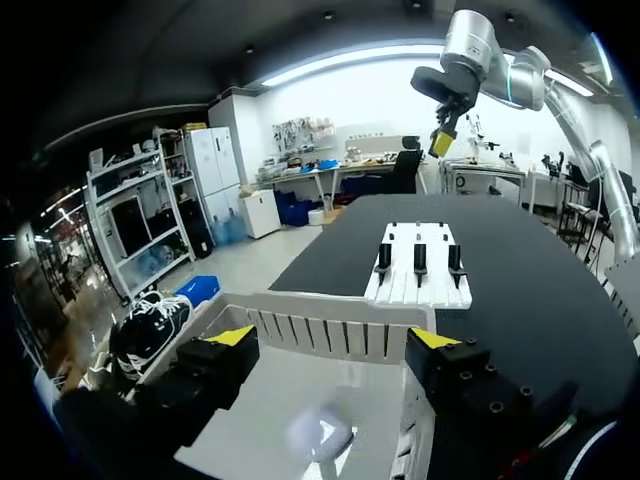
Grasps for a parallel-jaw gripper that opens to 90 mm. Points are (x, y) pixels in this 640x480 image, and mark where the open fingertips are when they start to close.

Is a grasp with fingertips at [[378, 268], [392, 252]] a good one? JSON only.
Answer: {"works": false, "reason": "slips"}

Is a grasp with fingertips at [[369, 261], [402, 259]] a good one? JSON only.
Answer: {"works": true}

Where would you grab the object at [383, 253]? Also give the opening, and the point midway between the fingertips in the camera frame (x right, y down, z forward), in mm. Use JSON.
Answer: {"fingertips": [[370, 267], [396, 268]], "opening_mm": 44, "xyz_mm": [81, 27, 342]}

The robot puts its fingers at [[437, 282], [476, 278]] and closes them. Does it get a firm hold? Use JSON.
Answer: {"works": true}

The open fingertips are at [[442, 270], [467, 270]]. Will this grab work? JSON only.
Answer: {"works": true}

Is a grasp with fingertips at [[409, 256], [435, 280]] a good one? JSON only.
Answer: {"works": true}

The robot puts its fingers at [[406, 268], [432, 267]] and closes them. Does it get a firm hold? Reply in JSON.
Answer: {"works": true}

